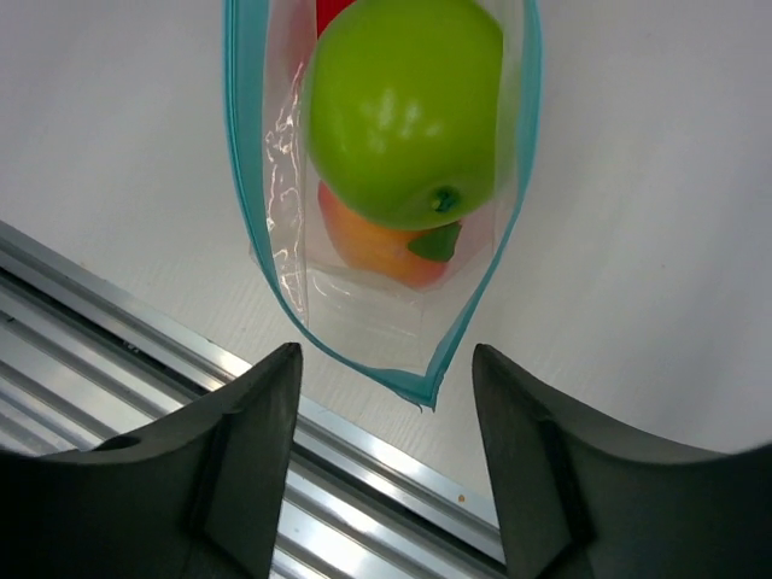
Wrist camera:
**Question:** depth of the apple at (404, 105)
No need to be exact.
**Answer:** Roughly 5 inches from the viewpoint.

